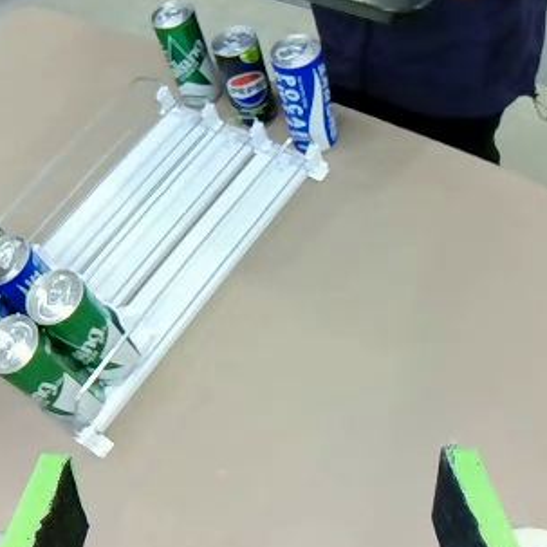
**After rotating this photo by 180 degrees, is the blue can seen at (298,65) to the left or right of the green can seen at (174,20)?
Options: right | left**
left

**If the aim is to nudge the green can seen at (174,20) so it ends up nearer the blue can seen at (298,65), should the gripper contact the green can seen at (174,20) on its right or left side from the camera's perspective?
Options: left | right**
left

